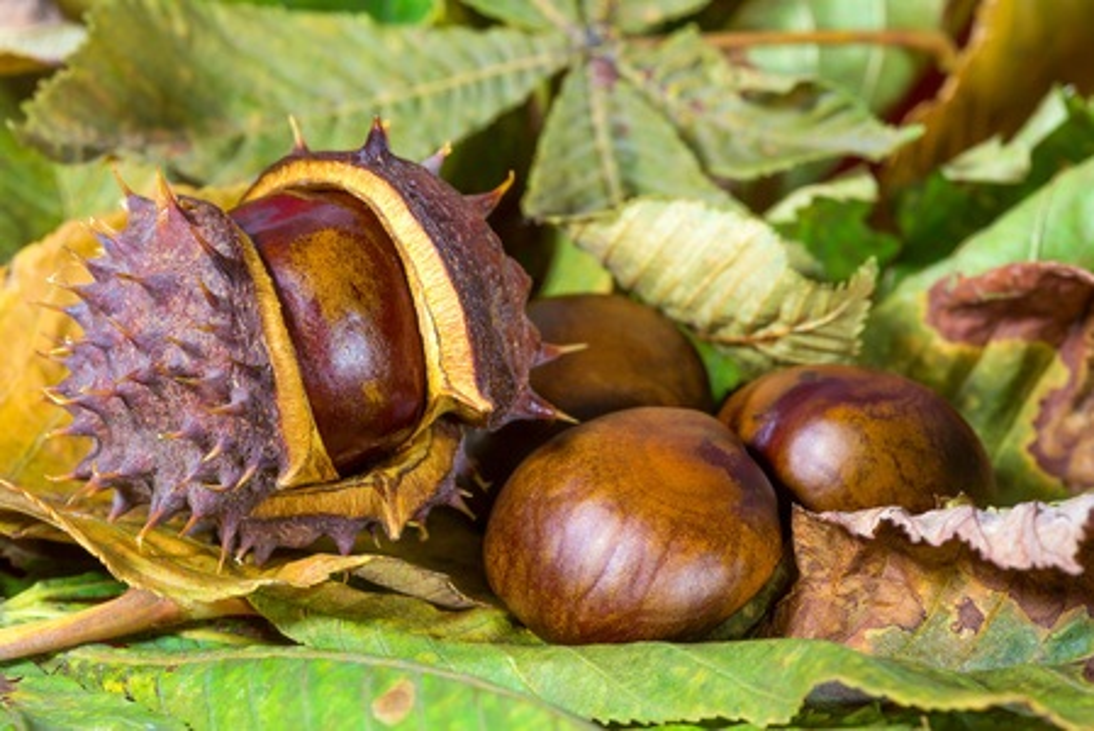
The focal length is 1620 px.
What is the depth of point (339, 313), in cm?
17.6
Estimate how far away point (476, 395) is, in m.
0.180
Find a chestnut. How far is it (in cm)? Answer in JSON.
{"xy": [634, 529], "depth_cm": 17.6}
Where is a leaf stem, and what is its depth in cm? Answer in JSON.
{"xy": [844, 40], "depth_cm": 28.5}
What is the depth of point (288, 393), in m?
0.173
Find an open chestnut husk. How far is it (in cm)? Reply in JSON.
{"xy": [296, 349], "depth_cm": 17.5}
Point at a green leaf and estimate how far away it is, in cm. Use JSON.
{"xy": [727, 281], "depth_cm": 21.9}
